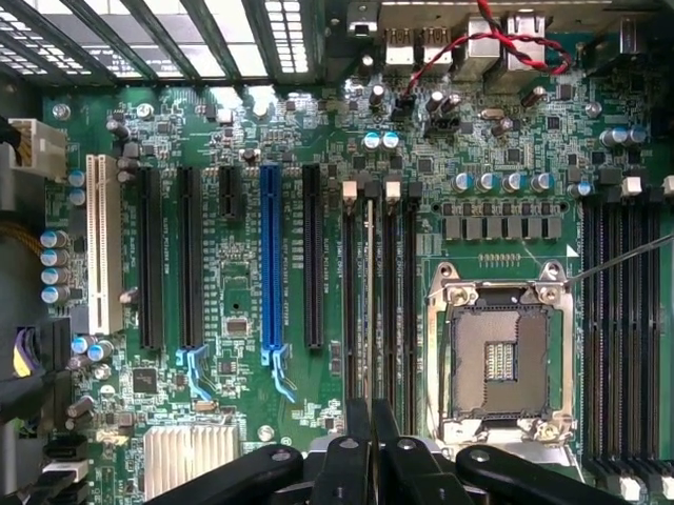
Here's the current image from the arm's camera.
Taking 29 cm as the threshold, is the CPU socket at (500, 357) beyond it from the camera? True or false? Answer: False.
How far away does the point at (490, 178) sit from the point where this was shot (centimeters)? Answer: 20.5 cm.
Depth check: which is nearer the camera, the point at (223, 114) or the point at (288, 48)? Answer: The point at (288, 48).
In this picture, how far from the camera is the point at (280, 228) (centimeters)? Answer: 20.7 cm.
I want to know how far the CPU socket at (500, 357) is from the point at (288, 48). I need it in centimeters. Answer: 17.9 cm.
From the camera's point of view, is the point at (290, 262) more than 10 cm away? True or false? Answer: True.
